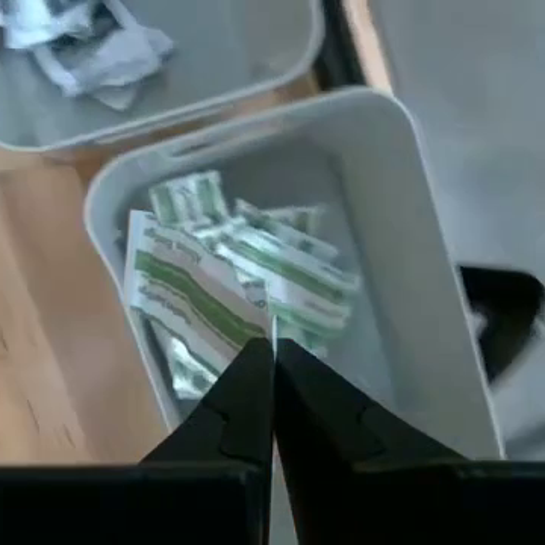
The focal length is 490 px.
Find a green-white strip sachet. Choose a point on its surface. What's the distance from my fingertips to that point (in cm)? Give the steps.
Where the fingertips would meet: pixel (278, 354), depth ≈ 10.9 cm
Green-white strip sachet: pixel (188, 202), depth ≈ 23.4 cm
Forward = object depth - fingertip depth = 23.4 - 10.9 = 12.5 cm
Right of the fingertips ≈ -3.1 cm
Down from the fingertips ≈ -5.1 cm
Straight-line distance = sqrt(forward^2 + right^2 + down^2) = sqrt(12.5^2 + (-3.1)^2 + (-5.1)^2) = 13.9 cm
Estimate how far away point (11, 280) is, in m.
0.25
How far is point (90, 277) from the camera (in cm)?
25.9
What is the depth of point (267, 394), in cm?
7.8
